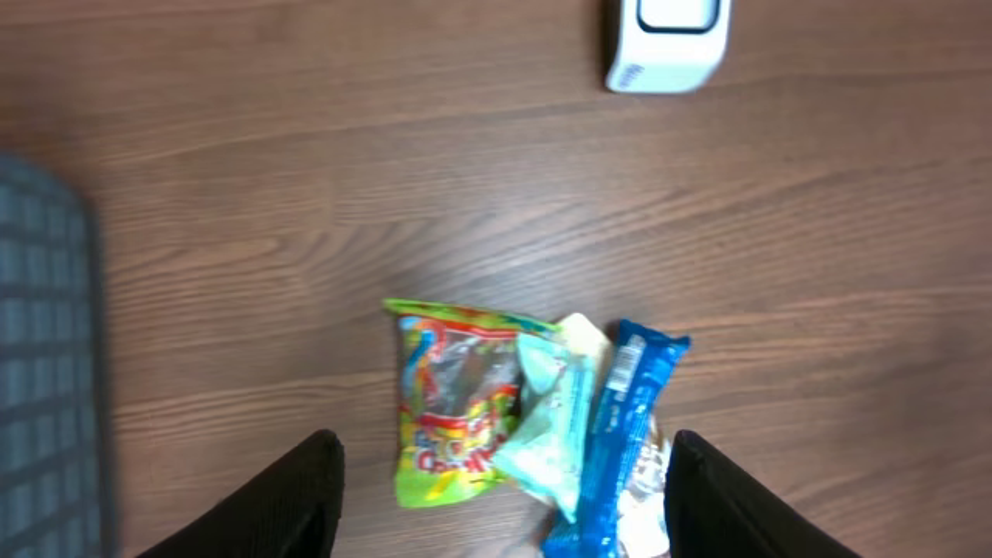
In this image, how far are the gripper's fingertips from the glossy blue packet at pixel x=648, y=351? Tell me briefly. I estimate 32.3 cm.
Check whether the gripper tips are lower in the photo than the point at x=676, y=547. No.
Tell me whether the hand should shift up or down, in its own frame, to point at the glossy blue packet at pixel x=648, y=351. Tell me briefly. Shift down.
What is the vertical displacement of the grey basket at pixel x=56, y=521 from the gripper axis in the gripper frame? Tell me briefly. The grey basket is 20.5 cm down.
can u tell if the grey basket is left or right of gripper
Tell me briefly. Left!
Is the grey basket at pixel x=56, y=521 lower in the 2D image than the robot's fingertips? Yes.
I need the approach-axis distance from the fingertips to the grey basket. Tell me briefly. 14.6 cm forward.
